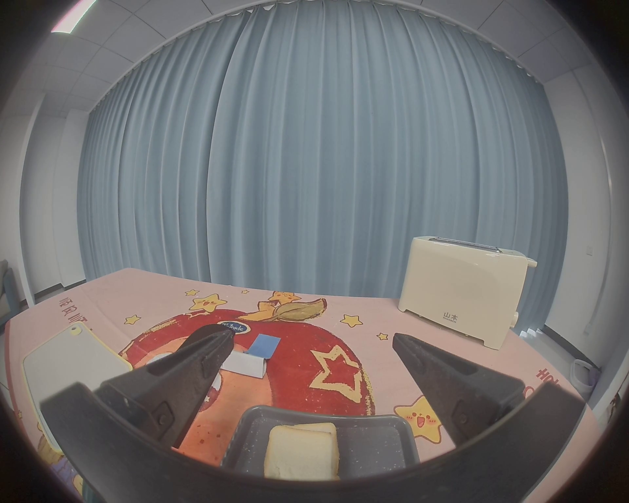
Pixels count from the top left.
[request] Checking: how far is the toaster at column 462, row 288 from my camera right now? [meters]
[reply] 0.227 meters
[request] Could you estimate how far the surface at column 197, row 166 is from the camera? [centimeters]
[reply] 82.3 centimeters
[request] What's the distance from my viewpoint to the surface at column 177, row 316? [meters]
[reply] 0.262 meters
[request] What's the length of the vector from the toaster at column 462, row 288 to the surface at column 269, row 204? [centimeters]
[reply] 86.9 centimeters
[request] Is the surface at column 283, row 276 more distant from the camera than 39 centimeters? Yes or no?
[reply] yes
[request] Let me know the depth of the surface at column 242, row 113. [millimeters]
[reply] 767 millimeters
